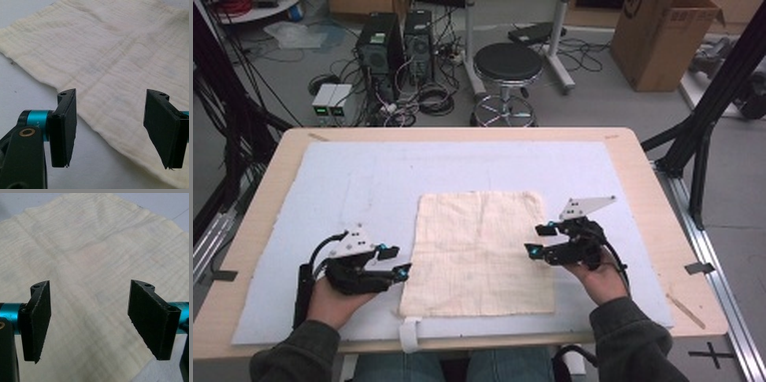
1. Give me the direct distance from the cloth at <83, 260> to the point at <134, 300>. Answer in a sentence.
That's roughly 12.0 cm.
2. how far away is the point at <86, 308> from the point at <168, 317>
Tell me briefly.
Just about 10.9 cm.
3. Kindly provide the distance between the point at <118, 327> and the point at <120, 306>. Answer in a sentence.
That's roughly 2.2 cm.
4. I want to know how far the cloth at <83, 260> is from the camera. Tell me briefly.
Close to 21.4 cm.
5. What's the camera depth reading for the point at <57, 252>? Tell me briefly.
Depth: 22.3 cm.
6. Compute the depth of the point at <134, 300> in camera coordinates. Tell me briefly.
Estimated at 10.8 cm.
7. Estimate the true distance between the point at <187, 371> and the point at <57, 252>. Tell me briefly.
Around 19.0 cm, point to point.
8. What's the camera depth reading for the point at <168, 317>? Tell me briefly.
7.4 cm.
